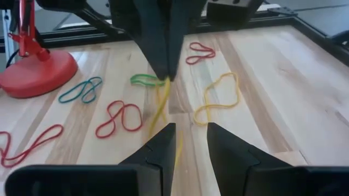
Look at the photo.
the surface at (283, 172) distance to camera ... 4.3 cm
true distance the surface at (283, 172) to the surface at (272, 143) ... 23.0 cm
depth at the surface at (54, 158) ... 25.0 cm
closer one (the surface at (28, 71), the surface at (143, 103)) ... The surface at (143, 103)
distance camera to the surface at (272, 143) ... 24.2 cm
